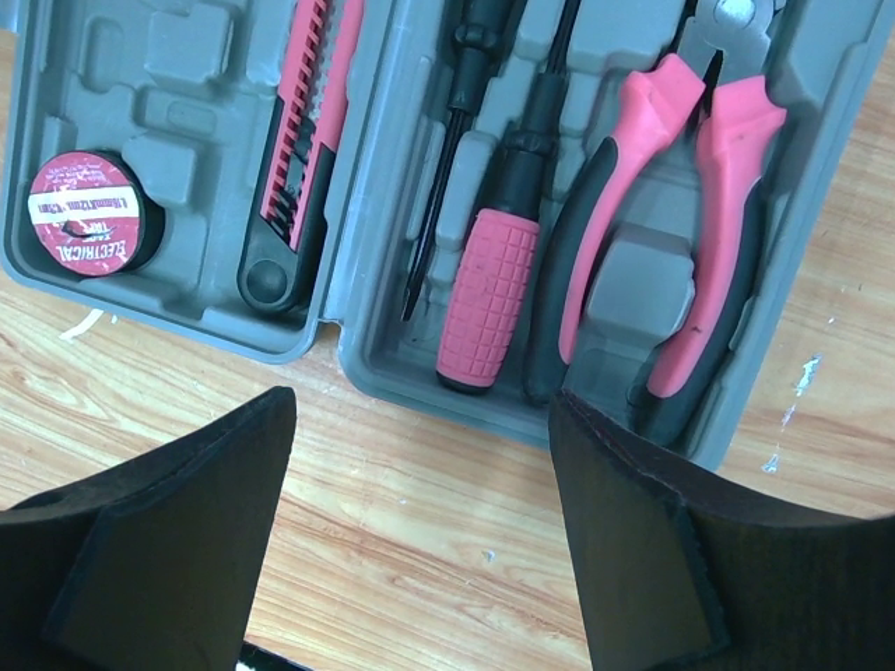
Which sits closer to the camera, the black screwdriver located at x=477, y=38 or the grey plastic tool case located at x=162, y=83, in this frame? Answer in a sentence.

Between the black screwdriver located at x=477, y=38 and the grey plastic tool case located at x=162, y=83, the one closer to the camera is the black screwdriver.

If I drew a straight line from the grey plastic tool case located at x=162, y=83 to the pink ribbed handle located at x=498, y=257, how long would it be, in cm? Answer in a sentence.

The segment joining the grey plastic tool case located at x=162, y=83 and the pink ribbed handle located at x=498, y=257 has a length of 12.8cm.

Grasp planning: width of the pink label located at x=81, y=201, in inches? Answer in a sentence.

To grasp the pink label located at x=81, y=201, the gripper must open about 1.7in.

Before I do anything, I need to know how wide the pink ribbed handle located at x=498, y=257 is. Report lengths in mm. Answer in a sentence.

The span of the pink ribbed handle located at x=498, y=257 from edge to edge is 21mm.

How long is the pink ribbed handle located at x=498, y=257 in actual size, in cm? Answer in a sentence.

The physical length of the pink ribbed handle located at x=498, y=257 comes to roughly 5.3cm.

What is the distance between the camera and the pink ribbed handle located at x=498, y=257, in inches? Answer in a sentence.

The distance from the camera to the pink ribbed handle located at x=498, y=257 is 6.3in.

